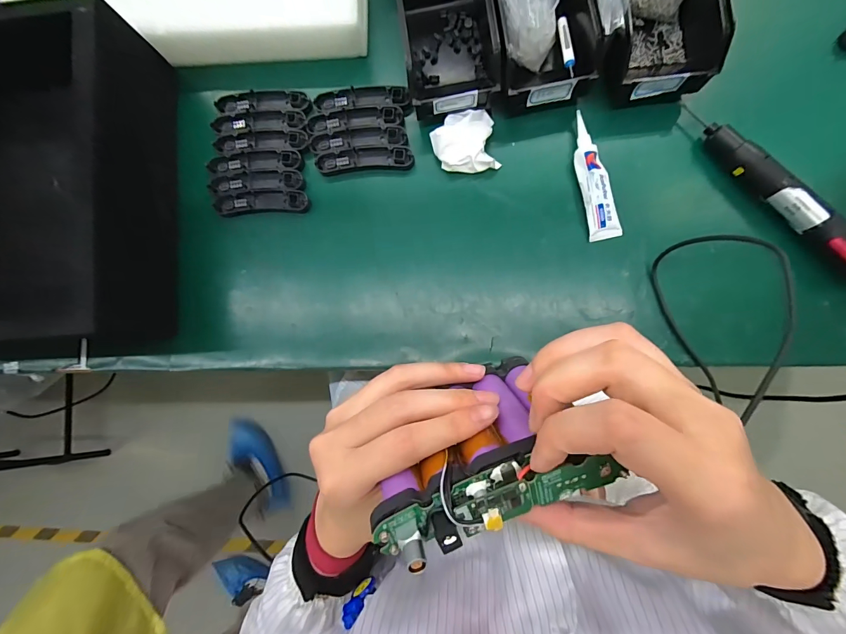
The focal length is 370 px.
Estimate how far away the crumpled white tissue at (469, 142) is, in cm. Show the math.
Opposite edges: (429, 134), (491, 134)
Real size ≈ 7.6 cm
Size in the image = 491 - 429 = 62 px
Depth = focal length × real size / size in the image = 370 × 7.6 / 62 = 45.4 cm
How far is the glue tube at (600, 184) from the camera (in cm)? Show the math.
Opposite edges: (579, 110), (605, 240)
Real size ≈ 15.7 cm
Size in the image = √((605 - 579)² + (240 - 110)²) = 133 px
Depth = focal length × real size / size in the image = 370 × 15.7 / 133 = 43.7 cm
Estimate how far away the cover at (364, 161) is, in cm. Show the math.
Opposite edges: (315, 164), (414, 157)
Real size ≈ 12.4 cm
Size in the image = √((414 - 315)² + (164 - 157)²) = 99 px
Depth = focal length × real size / size in the image = 370 × 12.4 / 99 = 46.3 cm
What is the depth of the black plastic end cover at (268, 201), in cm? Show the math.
Opposite edges: (214, 205), (310, 200)
Real size ≈ 12.3 cm
Size in the image = √((310 - 214)² + (205 - 200)²) = 96 px
Depth = focal length × real size / size in the image = 370 × 12.3 / 96 = 47.4 cm
